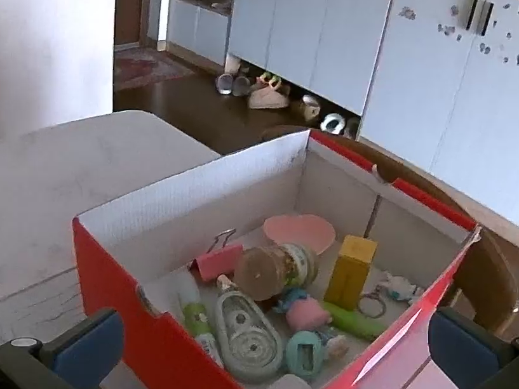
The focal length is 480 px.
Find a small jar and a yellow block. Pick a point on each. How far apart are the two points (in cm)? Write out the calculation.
Small jar: pixel (276, 271), depth ≈ 39.0 cm
Yellow block: pixel (349, 271), depth ≈ 40.4 cm
Gap across the image ≈ 6.3 cm
Depth gap = 40.4 − 39.0 = 1.4 cm
Total distance = √(gap across the image² + depth gap²) = √(6.3² + 1.4²) = 6.5 cm
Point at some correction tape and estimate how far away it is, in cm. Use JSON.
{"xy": [244, 334], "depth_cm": 37.7}
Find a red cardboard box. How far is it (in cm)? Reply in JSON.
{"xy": [168, 347], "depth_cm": 28.4}
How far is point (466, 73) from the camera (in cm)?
176.5
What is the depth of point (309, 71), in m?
2.320
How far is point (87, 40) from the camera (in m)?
1.255
